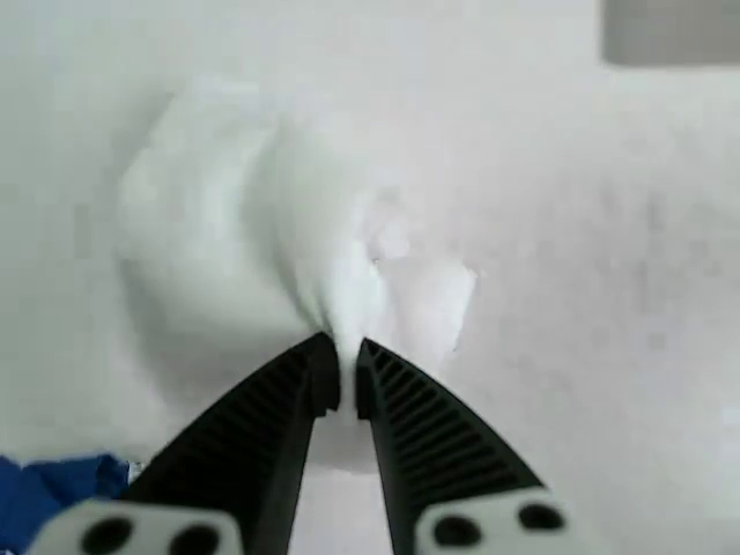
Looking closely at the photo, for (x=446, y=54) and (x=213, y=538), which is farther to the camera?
(x=446, y=54)

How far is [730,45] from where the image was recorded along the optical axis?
24.0 cm

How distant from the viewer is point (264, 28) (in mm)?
261

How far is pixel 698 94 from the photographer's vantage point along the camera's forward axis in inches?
9.58

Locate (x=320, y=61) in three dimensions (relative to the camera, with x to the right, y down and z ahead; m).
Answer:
(-0.024, -0.107, 0.260)

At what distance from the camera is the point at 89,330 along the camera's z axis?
0.936 feet

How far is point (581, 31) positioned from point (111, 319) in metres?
0.278

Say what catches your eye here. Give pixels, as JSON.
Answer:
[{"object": "white shirt", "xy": [256, 220]}]

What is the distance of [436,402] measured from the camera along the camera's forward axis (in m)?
0.098

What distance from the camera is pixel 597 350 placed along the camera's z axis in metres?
0.258

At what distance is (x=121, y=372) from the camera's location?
0.936 ft

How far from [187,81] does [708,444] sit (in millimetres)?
317

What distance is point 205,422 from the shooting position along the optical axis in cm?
9.1

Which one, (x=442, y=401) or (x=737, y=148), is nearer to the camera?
(x=442, y=401)

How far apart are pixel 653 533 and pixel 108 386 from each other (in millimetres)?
294

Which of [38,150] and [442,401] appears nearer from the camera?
[442,401]

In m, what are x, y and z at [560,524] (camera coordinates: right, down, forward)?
(0.025, 0.033, 0.070)

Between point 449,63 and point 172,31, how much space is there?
141 mm
